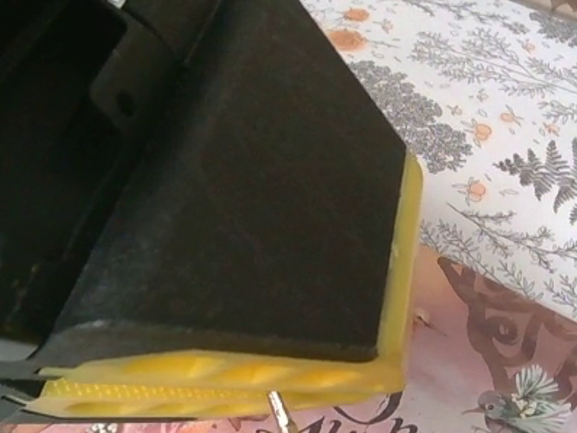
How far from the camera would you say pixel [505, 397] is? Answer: 0.195 m
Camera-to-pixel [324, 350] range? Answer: 0.060 m
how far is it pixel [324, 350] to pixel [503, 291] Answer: 0.184 m
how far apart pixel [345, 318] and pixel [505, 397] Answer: 0.160 m
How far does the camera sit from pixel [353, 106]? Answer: 0.073 m
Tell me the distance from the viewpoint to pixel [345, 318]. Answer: 0.062 m
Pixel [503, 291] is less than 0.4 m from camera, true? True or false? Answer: true
